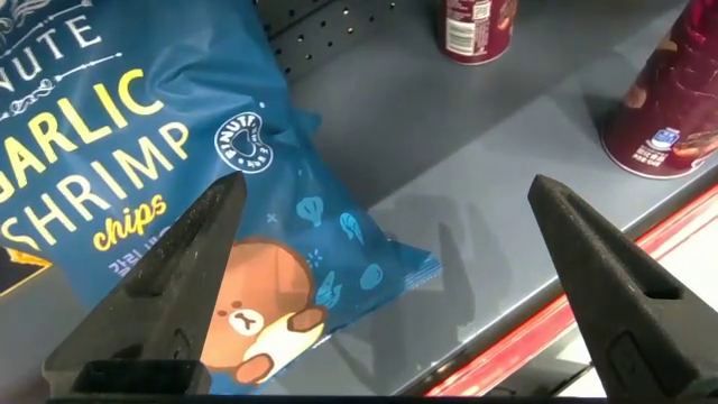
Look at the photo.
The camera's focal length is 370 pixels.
> How far away from the viewer does the spot at (163,257) sit?
Around 0.088 m.
> Which one is more in the foreground, the spot at (73,42) or the spot at (463,336)?
The spot at (73,42).
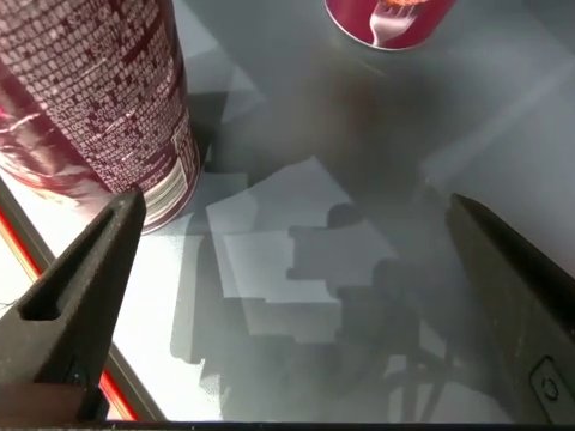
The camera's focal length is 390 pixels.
> How far away from the viewer does the spot at (430,247) sit?
Around 0.184 m.
> Which one is more in the foreground, the spot at (162,34) or the spot at (413,172)?
The spot at (162,34).
